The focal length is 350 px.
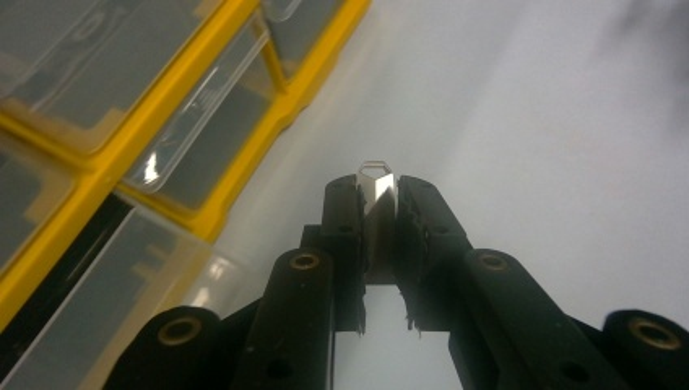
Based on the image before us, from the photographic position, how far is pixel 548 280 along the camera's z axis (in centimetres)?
23.7

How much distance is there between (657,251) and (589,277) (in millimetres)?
51

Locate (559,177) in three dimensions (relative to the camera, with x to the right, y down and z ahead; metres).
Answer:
(0.159, -0.013, 0.259)

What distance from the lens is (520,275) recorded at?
6.7 cm

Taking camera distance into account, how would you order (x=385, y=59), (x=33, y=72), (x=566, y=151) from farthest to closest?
(x=385, y=59) > (x=566, y=151) > (x=33, y=72)

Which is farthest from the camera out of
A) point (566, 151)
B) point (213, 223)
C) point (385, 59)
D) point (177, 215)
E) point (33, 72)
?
point (385, 59)

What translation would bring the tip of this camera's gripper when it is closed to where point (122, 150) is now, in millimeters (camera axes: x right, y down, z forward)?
(-107, -27, 41)

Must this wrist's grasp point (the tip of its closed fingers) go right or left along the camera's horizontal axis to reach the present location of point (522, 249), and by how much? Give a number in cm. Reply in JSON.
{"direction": "right", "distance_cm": 11.4}

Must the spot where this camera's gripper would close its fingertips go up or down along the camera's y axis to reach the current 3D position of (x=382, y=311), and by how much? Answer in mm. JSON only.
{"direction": "down", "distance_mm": 70}

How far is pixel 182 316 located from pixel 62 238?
0.408ft

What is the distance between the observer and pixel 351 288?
7.8 cm

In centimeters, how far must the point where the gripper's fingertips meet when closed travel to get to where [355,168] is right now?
15.9

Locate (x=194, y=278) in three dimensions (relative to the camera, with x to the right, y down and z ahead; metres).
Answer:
(-0.104, 0.058, 0.243)

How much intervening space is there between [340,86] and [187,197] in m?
0.15

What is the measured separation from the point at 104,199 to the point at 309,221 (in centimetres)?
13.3

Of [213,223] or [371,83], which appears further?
[371,83]

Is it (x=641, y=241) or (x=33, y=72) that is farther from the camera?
(x=641, y=241)

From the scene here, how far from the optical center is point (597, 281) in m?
0.23

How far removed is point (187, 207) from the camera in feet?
0.74

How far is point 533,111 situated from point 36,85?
0.30m

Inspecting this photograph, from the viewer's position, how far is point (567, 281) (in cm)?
23.6

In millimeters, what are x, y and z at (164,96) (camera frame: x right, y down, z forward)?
(-83, -45, 162)

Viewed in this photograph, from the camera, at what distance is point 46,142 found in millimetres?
127

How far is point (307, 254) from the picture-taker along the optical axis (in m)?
0.07

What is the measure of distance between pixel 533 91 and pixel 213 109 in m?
0.24

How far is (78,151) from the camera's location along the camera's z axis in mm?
142
